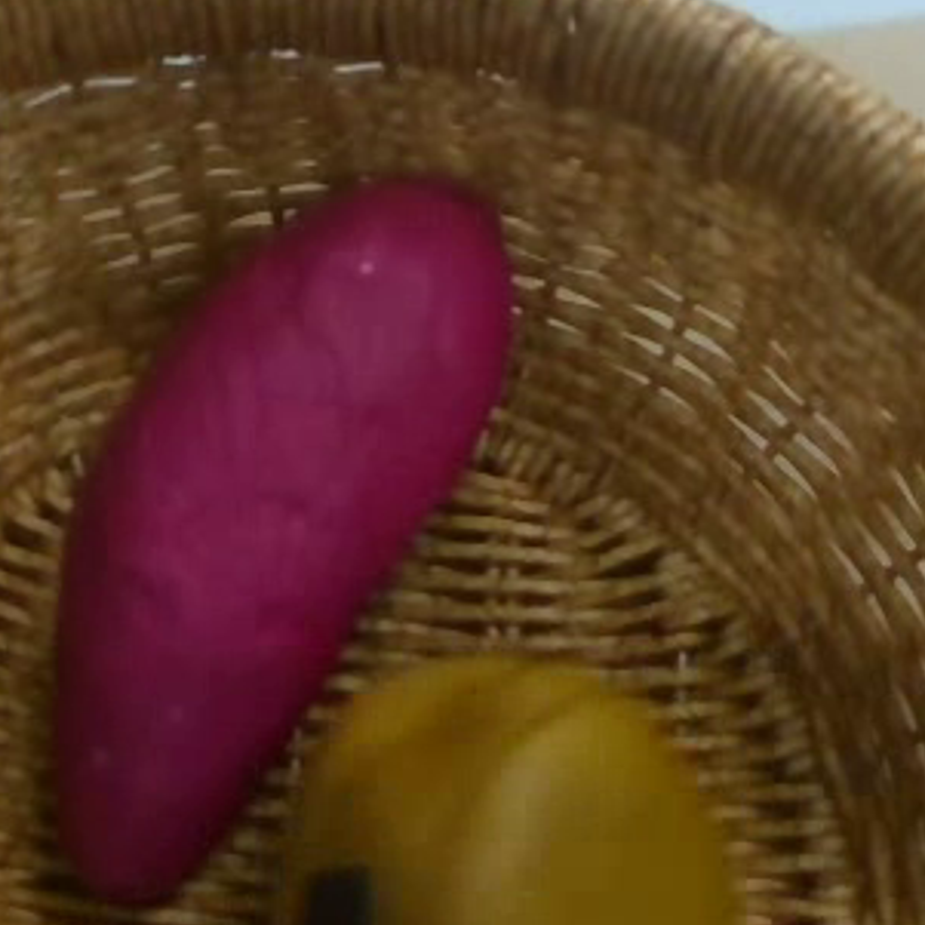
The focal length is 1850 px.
How long is the magenta sweet potato @ [265, 536], as best you can tell, in millimeters?
Answer: 104
Quick one: is the magenta sweet potato @ [265, 536] under 80 millimeters wide?
Answer: yep
How much is the distance from the yellow fruit @ [548, 920] to the magenta sweet potato @ [265, 536], in millimeters?
Answer: 66
